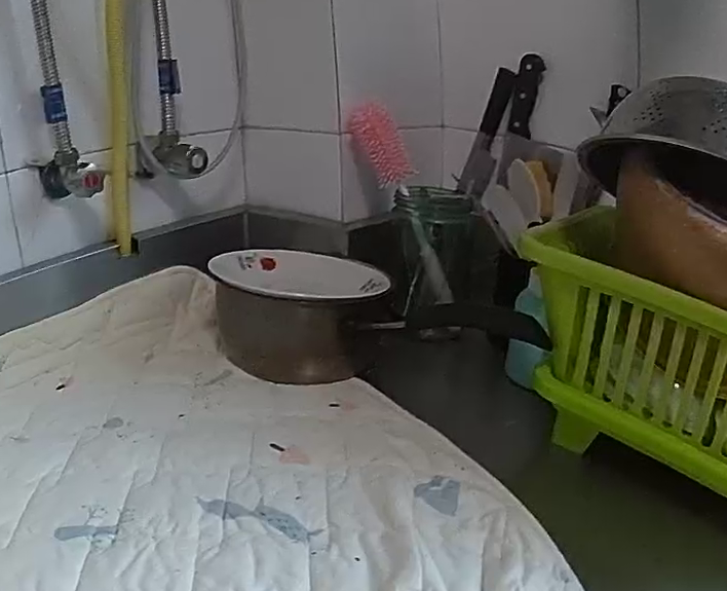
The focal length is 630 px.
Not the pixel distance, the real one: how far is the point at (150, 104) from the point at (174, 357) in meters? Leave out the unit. 0.293
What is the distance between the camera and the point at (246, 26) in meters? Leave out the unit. 0.740
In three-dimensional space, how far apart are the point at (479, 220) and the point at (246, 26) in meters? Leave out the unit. 0.361
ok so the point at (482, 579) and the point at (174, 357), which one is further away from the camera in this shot point at (174, 357)
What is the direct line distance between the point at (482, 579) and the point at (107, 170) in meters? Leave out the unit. 0.562
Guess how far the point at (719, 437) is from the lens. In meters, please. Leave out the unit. 0.451
